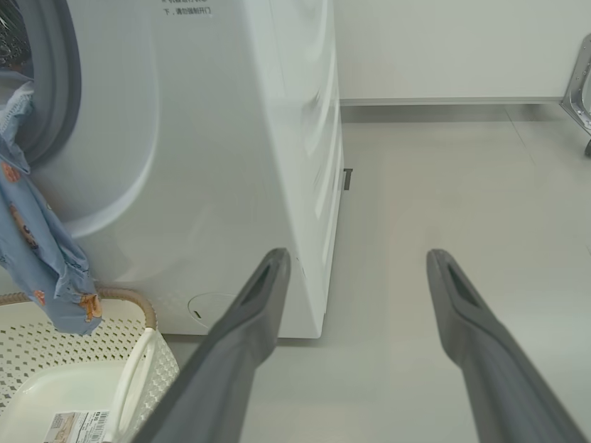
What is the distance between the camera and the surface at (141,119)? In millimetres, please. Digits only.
281
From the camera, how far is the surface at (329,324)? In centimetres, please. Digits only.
51.0
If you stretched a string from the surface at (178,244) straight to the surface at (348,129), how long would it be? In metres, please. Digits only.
0.674
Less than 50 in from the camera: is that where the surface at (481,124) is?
Yes.
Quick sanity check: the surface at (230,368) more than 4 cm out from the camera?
Yes.
